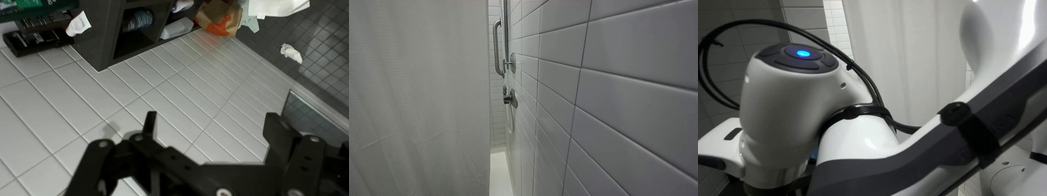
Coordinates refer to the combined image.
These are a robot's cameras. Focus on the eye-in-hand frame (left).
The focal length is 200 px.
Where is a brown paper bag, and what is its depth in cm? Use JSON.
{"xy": [218, 14], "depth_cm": 102.4}
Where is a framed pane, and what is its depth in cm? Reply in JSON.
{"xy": [310, 119], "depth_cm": 123.8}
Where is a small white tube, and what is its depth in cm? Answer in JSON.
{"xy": [78, 25], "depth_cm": 59.0}
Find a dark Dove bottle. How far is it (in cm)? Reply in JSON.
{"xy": [139, 20], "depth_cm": 73.0}
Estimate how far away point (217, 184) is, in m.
0.073
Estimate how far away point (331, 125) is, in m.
1.180
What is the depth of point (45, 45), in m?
0.604
